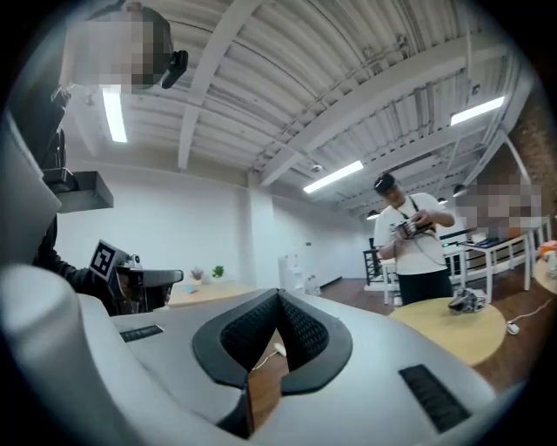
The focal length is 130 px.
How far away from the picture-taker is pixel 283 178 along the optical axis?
498.1 centimetres

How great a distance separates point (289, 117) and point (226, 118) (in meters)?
1.40

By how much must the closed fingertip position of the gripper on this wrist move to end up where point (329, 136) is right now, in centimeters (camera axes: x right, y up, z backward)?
(120.7, 200.4, -244.9)

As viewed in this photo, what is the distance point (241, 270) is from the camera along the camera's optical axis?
363.4 cm

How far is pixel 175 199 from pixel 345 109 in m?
4.48

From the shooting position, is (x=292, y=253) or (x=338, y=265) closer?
(x=292, y=253)

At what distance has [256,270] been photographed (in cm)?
353.0

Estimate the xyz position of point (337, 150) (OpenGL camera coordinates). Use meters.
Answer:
(1.919, 2.278, -3.636)

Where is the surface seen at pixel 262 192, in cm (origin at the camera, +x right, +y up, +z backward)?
(-47.5, 102.6, -436.3)

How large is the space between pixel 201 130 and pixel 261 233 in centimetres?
319.5

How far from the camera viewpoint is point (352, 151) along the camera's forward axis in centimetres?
365.0

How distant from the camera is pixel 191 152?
3.07 m

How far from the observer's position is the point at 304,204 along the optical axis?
603.0 cm

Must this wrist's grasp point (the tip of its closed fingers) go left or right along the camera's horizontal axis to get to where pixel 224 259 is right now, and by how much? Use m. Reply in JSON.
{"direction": "left", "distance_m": 1.430}

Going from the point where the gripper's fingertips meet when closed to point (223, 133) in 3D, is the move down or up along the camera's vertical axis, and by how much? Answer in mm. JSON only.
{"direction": "up", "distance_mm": 2239}

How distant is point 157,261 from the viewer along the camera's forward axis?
233.6 centimetres

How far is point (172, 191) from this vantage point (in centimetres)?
289.8

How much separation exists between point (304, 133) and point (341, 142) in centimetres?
134.0

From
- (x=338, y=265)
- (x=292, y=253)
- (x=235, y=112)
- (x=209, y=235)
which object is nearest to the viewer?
(x=235, y=112)

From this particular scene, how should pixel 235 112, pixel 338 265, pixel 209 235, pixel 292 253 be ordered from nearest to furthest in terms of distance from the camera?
pixel 235 112 → pixel 209 235 → pixel 292 253 → pixel 338 265

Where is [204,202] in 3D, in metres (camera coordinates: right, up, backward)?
(-2.030, 0.559, -3.405)

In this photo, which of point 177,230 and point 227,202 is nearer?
point 177,230

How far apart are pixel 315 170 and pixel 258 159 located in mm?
1787

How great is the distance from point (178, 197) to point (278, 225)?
334.0 centimetres

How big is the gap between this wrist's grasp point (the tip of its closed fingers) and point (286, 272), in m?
4.26

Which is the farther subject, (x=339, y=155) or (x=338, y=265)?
(x=338, y=265)

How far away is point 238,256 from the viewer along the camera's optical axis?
3.70m
